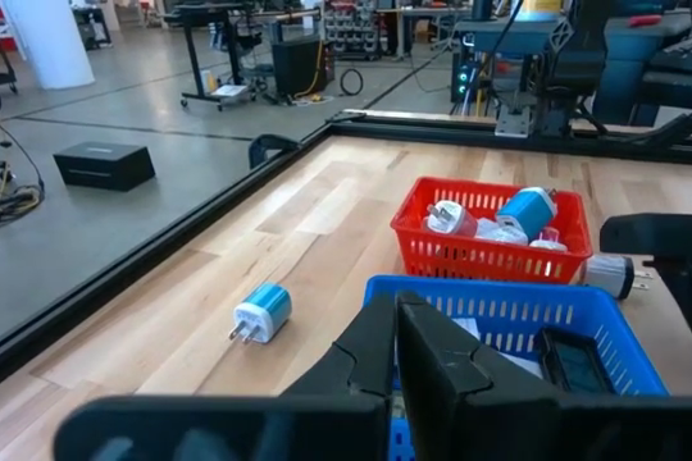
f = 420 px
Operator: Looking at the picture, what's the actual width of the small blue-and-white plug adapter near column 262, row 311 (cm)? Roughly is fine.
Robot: 5 centimeters
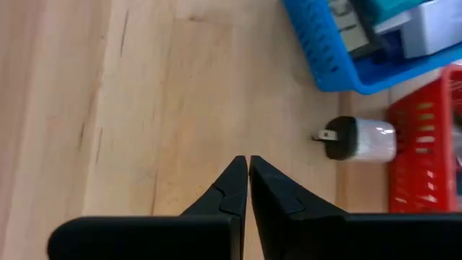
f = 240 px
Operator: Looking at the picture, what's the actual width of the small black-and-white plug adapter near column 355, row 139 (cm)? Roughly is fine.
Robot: 3 centimeters
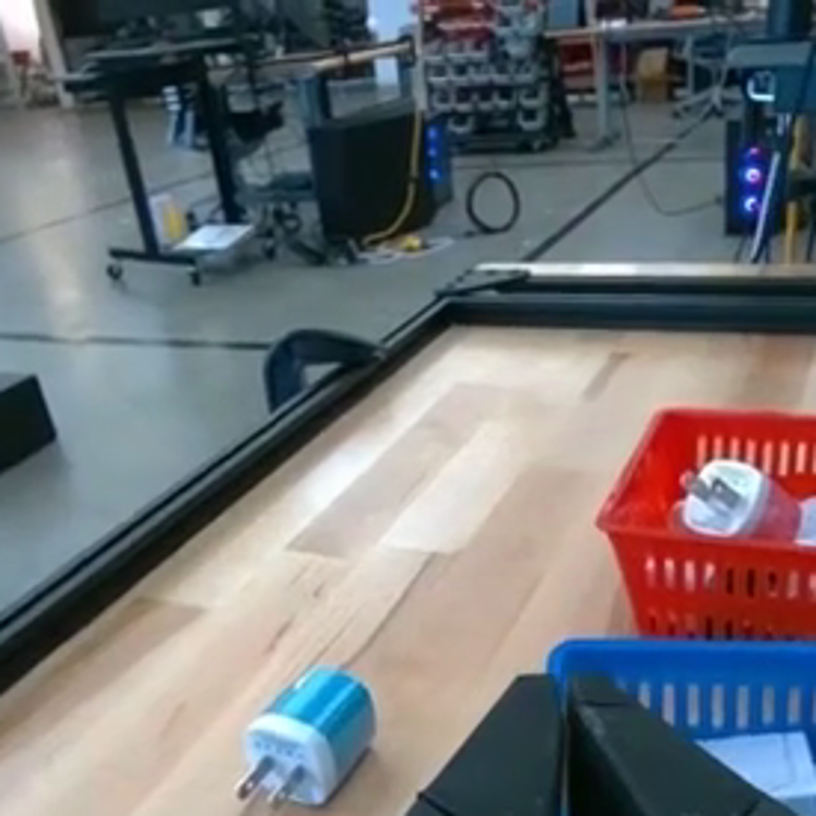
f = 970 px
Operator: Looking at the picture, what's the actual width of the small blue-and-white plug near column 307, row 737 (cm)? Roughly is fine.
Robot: 4 centimeters
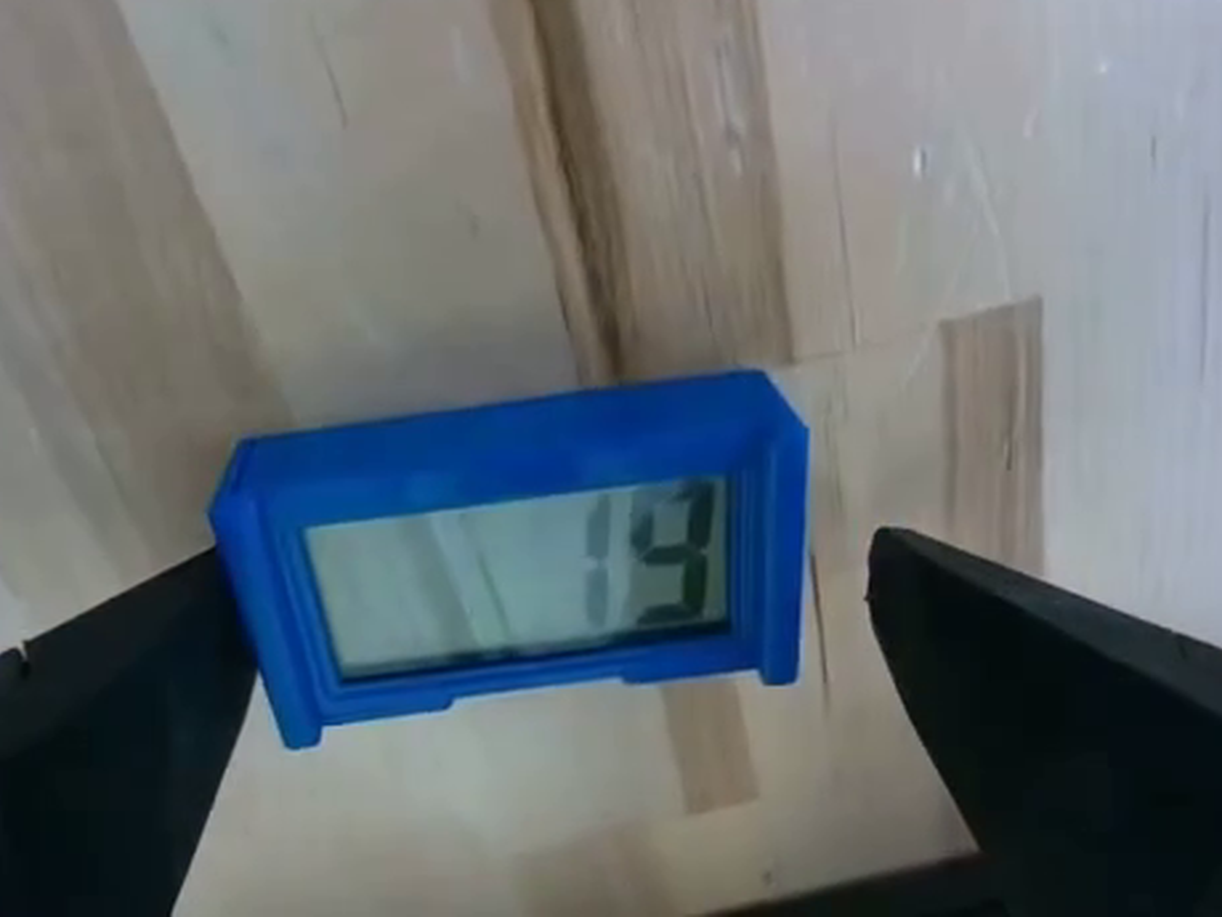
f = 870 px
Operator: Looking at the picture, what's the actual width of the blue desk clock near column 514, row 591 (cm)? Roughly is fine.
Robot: 4 centimeters
